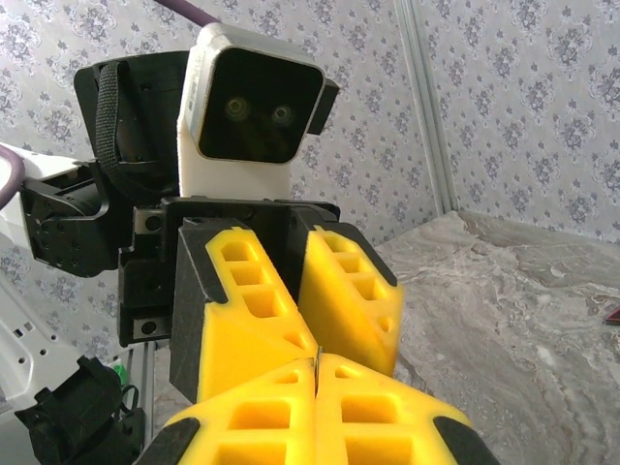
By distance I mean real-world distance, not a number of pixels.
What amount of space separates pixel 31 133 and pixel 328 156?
53.0cm

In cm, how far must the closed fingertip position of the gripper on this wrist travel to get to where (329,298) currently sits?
4.1

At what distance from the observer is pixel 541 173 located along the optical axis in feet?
2.214

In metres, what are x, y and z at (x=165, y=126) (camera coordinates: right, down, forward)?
(-0.076, -0.055, 0.195)

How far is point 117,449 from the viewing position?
1.397ft

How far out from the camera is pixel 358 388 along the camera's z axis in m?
0.074

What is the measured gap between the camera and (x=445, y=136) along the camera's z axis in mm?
865

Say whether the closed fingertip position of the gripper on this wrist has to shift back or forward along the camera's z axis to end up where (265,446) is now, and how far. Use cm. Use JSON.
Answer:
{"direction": "back", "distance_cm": 3.5}

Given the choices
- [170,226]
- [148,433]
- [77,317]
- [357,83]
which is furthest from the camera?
[357,83]

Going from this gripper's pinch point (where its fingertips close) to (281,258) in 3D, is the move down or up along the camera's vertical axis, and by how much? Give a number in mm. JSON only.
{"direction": "up", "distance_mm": 24}

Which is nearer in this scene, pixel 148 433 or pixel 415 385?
pixel 415 385

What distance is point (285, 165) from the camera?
166mm

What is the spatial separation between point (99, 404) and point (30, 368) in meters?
0.079

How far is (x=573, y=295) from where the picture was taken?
49.6 cm

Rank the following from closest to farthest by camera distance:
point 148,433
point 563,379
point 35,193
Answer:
point 35,193 < point 563,379 < point 148,433

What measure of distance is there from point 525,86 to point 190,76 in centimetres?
67.6

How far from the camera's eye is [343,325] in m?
0.125

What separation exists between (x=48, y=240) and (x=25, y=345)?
0.681 feet

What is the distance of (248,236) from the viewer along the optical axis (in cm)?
13.1

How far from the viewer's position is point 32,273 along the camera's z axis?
64.3 centimetres

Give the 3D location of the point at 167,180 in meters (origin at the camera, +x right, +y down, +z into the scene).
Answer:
(-0.078, -0.028, 0.204)

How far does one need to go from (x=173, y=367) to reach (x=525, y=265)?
60.2 centimetres

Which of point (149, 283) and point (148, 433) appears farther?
point (148, 433)

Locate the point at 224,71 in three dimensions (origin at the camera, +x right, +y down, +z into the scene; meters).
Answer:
(-0.030, -0.055, 0.129)

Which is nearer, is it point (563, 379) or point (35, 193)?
point (35, 193)

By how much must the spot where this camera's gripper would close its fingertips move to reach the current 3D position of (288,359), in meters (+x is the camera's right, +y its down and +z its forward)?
(-0.007, -0.004, 0.001)

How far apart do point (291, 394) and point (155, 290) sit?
99 millimetres
